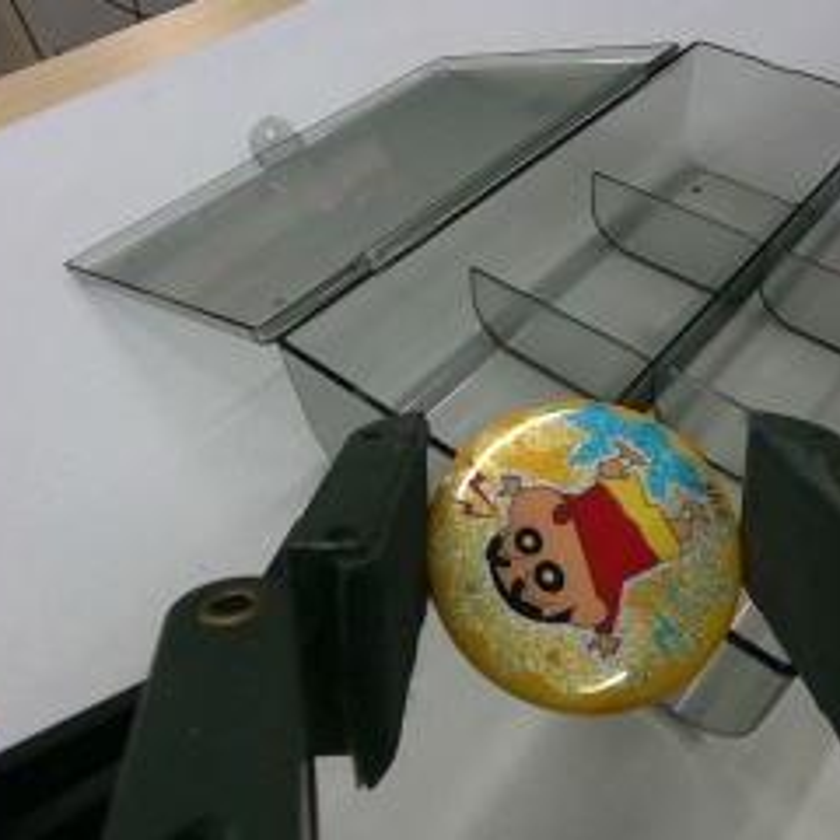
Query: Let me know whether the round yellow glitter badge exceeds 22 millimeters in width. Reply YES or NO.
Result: YES
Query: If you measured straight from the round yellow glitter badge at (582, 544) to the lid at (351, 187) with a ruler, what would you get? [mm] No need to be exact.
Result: 228 millimeters
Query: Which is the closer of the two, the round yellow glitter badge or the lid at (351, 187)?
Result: The round yellow glitter badge
